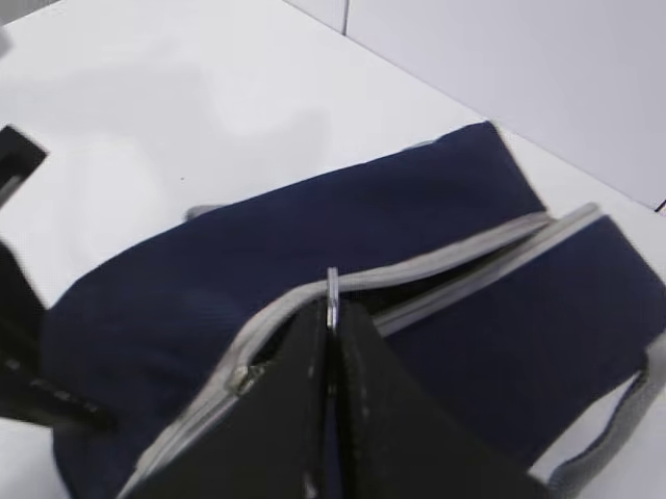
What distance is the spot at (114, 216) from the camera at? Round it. 45 cm
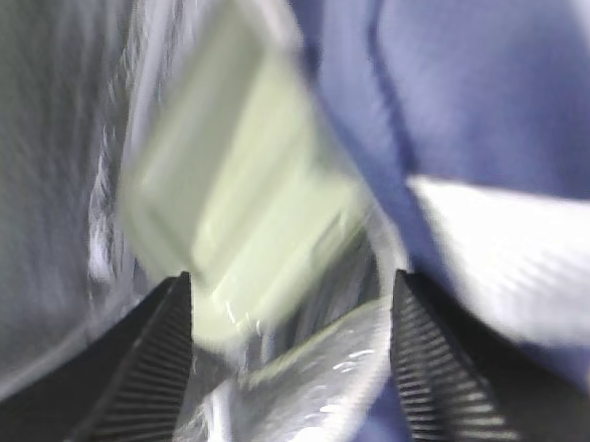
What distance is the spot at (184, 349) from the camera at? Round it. 11 cm
